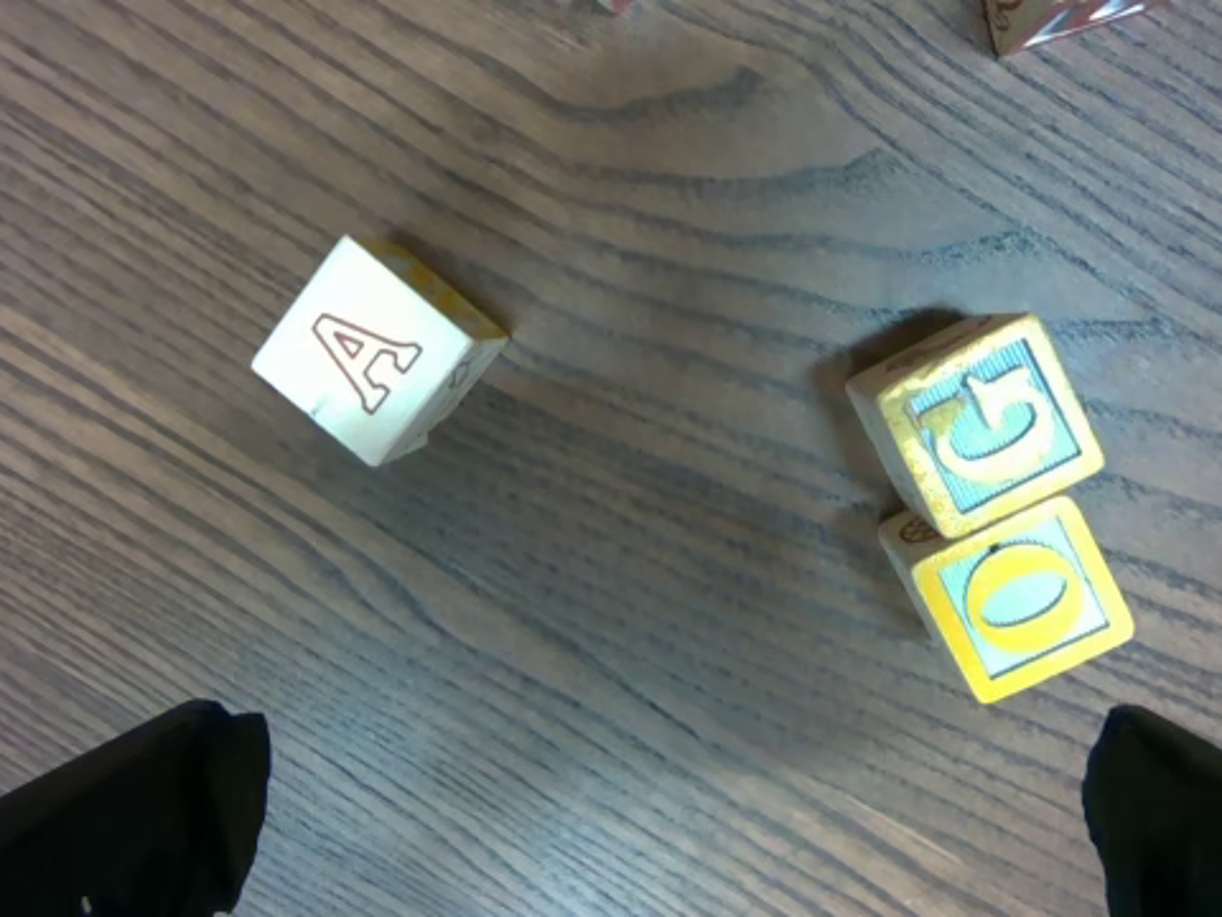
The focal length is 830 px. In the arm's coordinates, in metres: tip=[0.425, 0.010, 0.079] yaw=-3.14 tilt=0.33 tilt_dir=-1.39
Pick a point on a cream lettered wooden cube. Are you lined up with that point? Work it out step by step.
Cream lettered wooden cube: pixel (973, 416)
Going straight down, the gripper lands at: (663, 565)
Offset right in the image ≈ 0.053 m
Offset up in the image ≈ 0.036 m
Image right, in the arm's axes = (cos(yaw), sin(yaw)) = (cos(-3.14), sin(-3.14)) = (-1.000, -0.002)
Image up, in the arm's axes = (-sin(yaw), cos(yaw)) = (0.002, -1.000)
Move = offset right × image right + offset up × image up = 0.053 × (-1.000, -0.002) + 0.036 × (0.002, -1.000) = (-0.053, -0.036) m
Target = tip + move = (0.425, 0.010) + (-0.053, -0.036) = (0.372, -0.026) m
Distance to move = √((-0.053)² + (-0.036)²) = 0.064 m
Lined up (within 0.02 m)? 0.064 ≥ 0.02, so no
